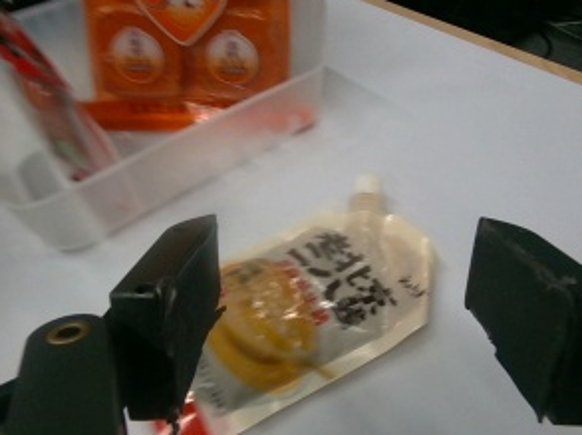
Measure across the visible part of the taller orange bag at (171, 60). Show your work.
True size ~ 14.2 cm
Edges: (92, 60), (289, 60)
Size in the image = 289 - 92 = 197 px
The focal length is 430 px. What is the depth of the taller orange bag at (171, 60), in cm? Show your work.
Distance = focal length * true size / size in the image = 430 * 14.2 / 197 = 31.0 cm
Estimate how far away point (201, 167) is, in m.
0.284
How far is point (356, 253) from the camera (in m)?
0.238
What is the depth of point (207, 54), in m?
0.306
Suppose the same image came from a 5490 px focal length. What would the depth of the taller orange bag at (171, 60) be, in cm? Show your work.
Distance = focal length * true size / size in the image = 5490 * 14.2 / 197 = 395.7 cm
